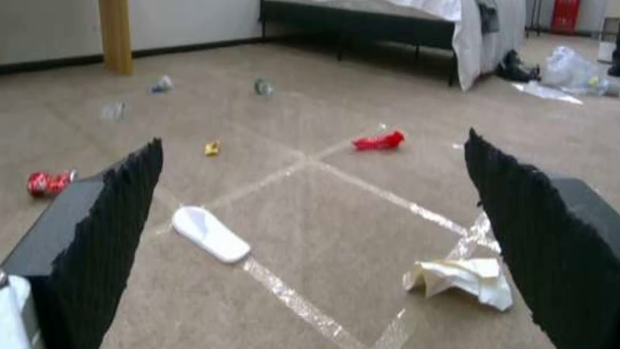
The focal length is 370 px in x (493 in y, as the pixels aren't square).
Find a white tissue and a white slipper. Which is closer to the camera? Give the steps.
White tissue: pixel (481, 277), depth ≈ 84.6 cm
White slipper: pixel (194, 221), depth ≈ 105.4 cm
Compare the depths: 84.6 < 105.4
Closer to the camera: white tissue
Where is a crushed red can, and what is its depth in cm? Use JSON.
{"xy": [44, 185], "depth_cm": 112.3}
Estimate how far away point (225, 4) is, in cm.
348.2
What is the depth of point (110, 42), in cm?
255.1
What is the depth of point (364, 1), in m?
3.074
